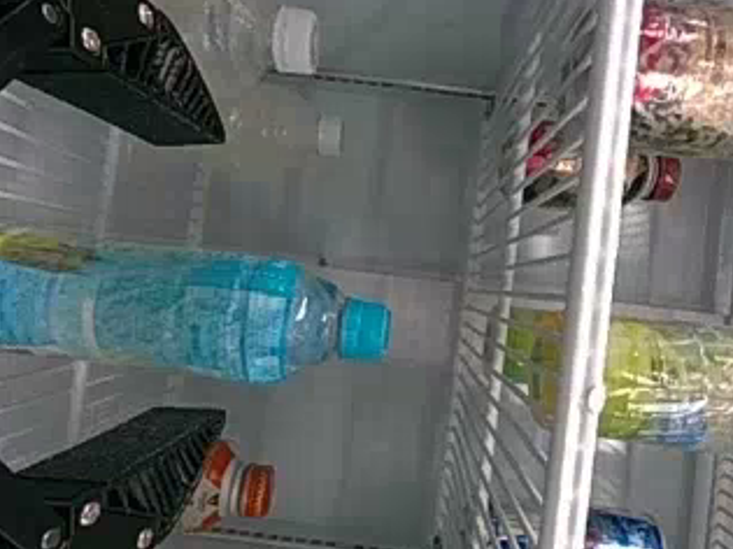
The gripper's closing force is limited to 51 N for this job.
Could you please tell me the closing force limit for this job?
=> 51 N
i need the depth for the surface at (x=634, y=208)
Report lengths in millimeters. Digits only.
=> 524
what depth is the surface at (x=368, y=54) at
Report lengths in millimeters. Digits only.
=> 453
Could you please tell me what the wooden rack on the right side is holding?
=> The rack on the right is white wire rather than wood, and there are drink containers beyond it.
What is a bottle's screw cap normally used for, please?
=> It is used to seal the bottle so that the drink doesn't spill.
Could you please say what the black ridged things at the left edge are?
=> The gripper's fingers
